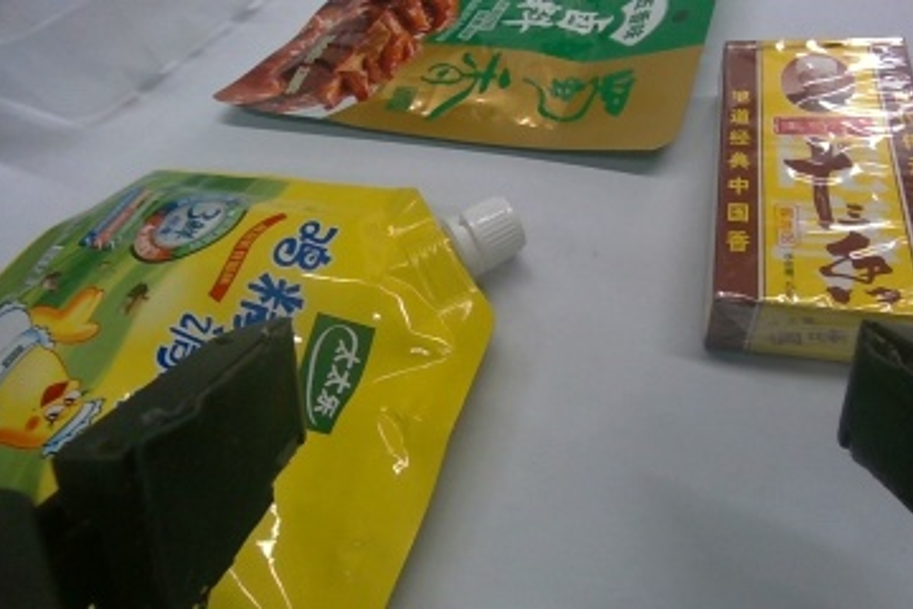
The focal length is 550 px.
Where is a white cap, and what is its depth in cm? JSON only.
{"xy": [483, 229], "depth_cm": 17.0}
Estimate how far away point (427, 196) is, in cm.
21.8
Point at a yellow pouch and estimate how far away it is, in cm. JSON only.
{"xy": [206, 255], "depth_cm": 18.1}
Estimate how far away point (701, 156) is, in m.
0.20
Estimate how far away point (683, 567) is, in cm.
12.8
